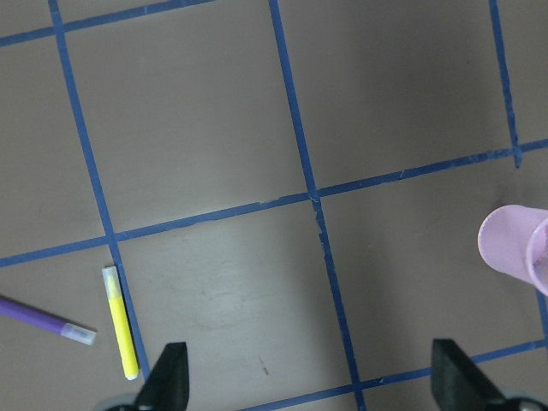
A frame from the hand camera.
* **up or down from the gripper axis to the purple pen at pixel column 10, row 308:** down
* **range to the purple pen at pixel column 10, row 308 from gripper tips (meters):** 0.416
